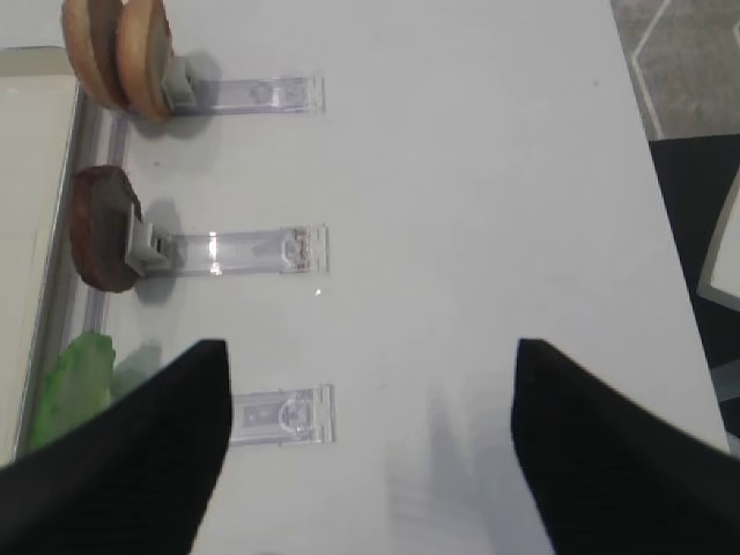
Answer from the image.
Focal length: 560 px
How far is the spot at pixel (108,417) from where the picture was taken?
Maybe 8.6 cm.
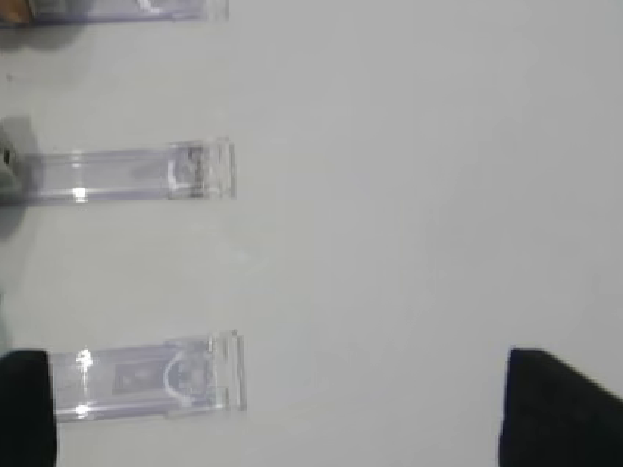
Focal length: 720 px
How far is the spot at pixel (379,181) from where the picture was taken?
Maybe 41.1 cm.
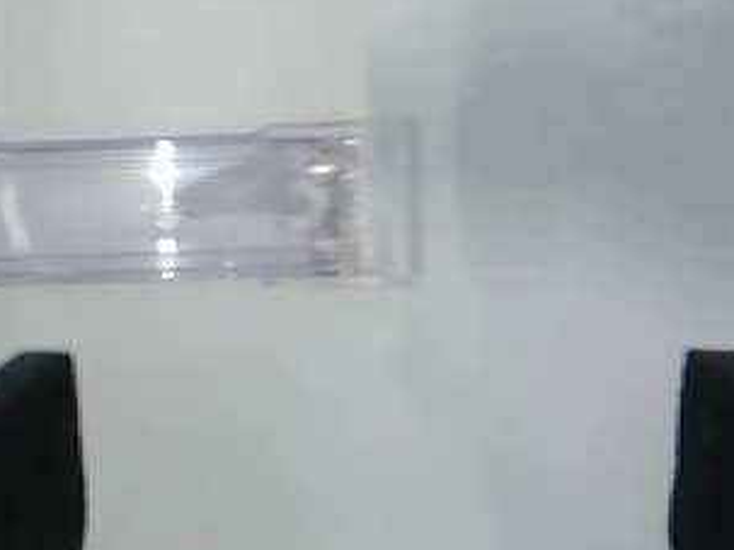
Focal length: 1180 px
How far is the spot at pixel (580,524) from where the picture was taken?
Maybe 29.8 cm.
